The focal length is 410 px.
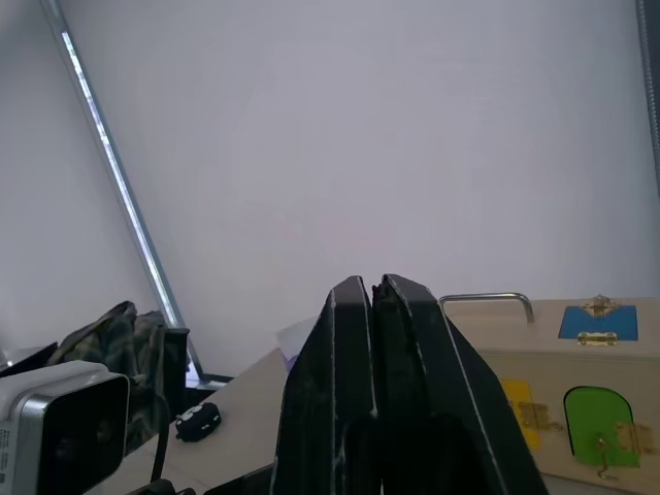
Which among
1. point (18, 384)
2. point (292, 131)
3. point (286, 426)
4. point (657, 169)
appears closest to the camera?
point (286, 426)

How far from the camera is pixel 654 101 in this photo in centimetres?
50.4

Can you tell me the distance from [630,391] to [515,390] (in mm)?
86

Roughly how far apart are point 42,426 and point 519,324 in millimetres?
372

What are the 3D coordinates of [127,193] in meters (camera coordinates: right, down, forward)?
(-0.537, -0.148, 1.098)

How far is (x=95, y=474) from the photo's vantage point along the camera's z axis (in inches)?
6.04

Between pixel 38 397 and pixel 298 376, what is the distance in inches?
4.79

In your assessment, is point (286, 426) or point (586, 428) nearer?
point (286, 426)

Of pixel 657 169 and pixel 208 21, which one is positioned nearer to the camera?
pixel 657 169

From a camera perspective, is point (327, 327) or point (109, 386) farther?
point (109, 386)

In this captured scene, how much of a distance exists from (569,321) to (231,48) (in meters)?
0.77

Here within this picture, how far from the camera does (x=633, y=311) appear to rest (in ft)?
1.14

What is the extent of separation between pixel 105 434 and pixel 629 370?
0.36 m

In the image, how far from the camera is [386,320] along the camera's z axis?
7.6cm

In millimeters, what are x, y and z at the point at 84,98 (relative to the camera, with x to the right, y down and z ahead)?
(-631, -392, 1053)

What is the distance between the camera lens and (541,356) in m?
0.35

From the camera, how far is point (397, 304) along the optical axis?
0.08m

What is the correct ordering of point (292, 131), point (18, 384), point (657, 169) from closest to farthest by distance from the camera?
point (18, 384), point (657, 169), point (292, 131)

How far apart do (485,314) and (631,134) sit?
0.35 m

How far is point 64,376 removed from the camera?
0.15 metres

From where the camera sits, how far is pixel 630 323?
333 millimetres

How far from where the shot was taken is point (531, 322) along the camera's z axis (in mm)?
379

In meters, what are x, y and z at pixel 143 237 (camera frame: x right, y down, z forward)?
(-0.501, -0.028, 1.120)
